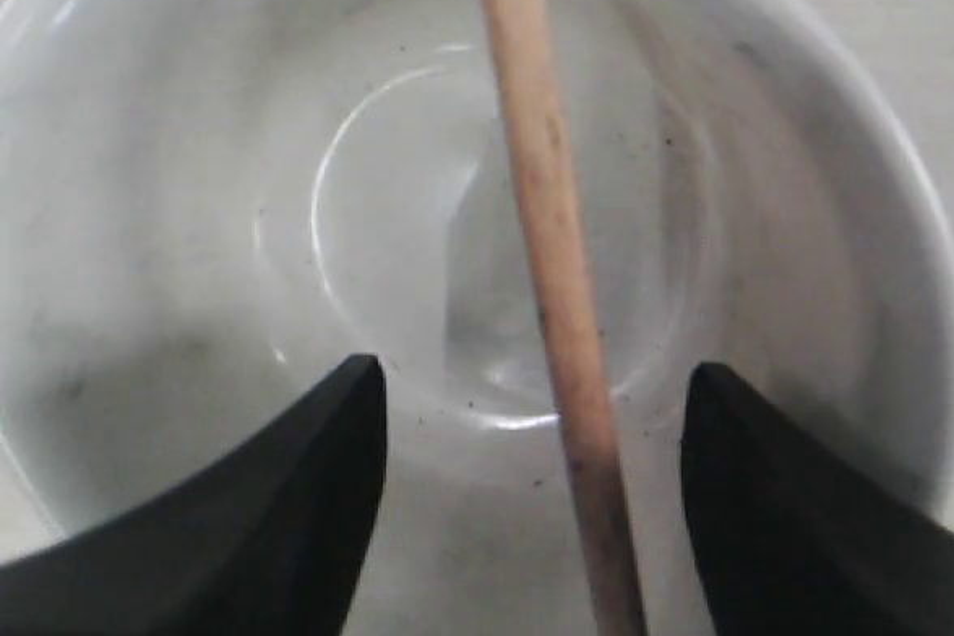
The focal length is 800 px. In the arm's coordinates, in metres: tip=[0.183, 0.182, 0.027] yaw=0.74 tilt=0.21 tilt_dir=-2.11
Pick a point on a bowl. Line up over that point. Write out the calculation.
Bowl: at (164, 184)
Where the gripper would land: (554, 346)
Offset right in the picture ≈ -0.066 m
Offset up in the picture ≈ 0.029 m
Picture right, in the arm's axes = (cos(yaw), sin(yaw)) = (cos(0.74), sin(0.74)) = (0.738, 0.674)
Picture up, in the arm's axes = (-sin(yaw), cos(yaw)) = (-0.674, 0.738)
Move = offset right × picture right + offset up × picture up = -0.066 × (0.738, 0.674) + 0.029 × (-0.674, 0.738) = (-0.068, -0.023) m
New position = tip + move = (0.183, 0.182) + (-0.068, -0.023) = (0.115, 0.159) m
Distance to move = √((-0.068)² + (-0.023)²) = 0.072 m
Lined up before the move (within 0.02 m)? 0.072 ≥ 0.02, so no
